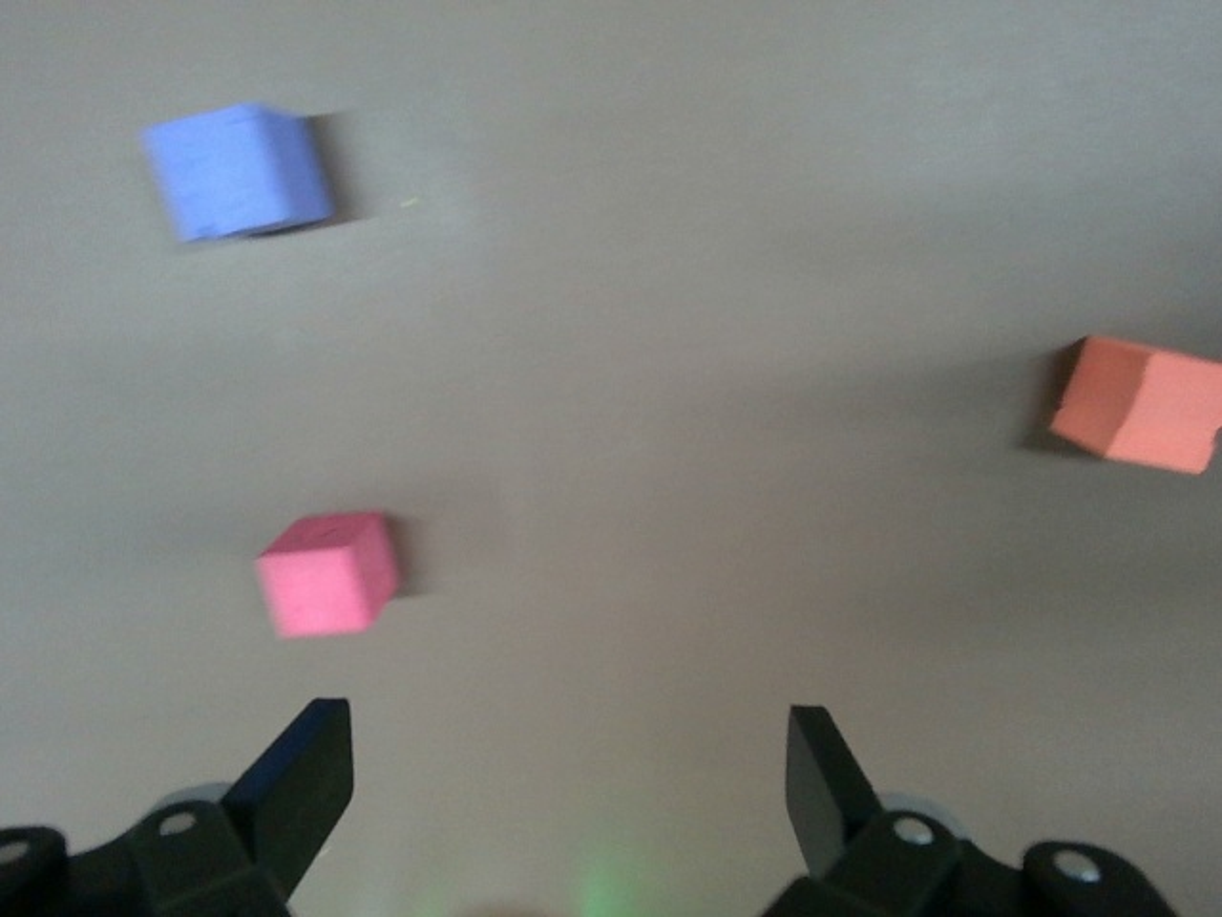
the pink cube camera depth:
18 inches
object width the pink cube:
4 inches
